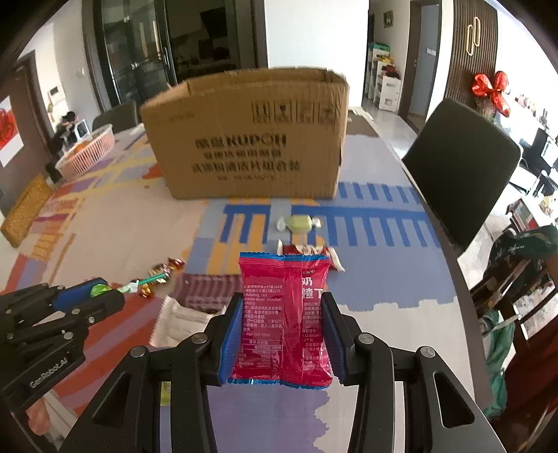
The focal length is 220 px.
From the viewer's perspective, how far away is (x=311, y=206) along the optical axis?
0.266 meters

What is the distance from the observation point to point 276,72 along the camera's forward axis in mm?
249

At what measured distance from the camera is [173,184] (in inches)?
10.31

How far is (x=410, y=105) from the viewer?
7.886ft

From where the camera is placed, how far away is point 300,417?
126 millimetres

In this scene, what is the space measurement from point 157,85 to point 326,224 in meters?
1.825

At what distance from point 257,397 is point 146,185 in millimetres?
370

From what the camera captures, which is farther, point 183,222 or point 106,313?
point 183,222

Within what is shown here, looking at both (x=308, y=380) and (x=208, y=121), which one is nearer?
(x=308, y=380)

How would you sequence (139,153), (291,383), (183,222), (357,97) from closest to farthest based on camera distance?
(291,383)
(183,222)
(139,153)
(357,97)

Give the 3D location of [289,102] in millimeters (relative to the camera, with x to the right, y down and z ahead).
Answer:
(7, -128, 172)

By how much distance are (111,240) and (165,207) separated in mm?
103

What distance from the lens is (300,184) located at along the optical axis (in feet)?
0.838

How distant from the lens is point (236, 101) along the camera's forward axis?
172mm

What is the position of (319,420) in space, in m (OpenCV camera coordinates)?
(0.029, 0.141, 0.123)

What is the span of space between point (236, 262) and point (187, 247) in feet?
0.219

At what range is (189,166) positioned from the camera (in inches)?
9.34

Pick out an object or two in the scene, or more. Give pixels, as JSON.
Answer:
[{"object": "woven yellow mat", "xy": [24, 212]}, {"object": "dark slatted wall panel", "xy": [464, 42]}, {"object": "shiny red foil balloon", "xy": [490, 89]}]
